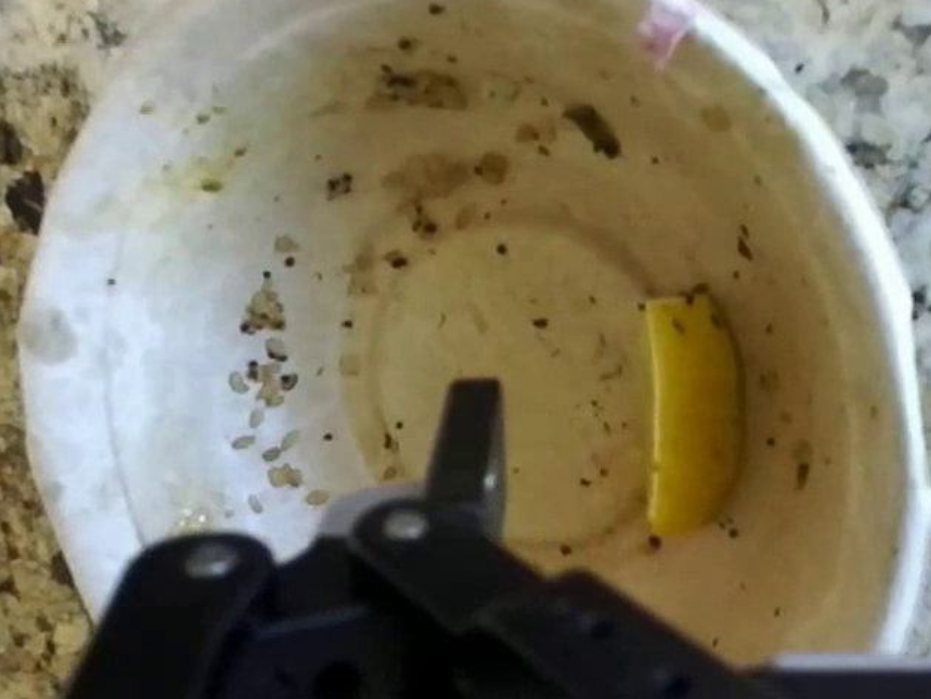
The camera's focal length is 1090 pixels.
- how big is the yellow fruit wedge lengthwise
Answer in mm.
- About 55mm, I think.
- Tell me how far it is between the yellow fruit wedge located at (689, 338) and the food-specked bowl located at (437, 145). Answer in mm.
- approx 73mm
- At what distance from the camera does the food-specked bowl appear? Answer in mm.
- Somewhere near 251mm.
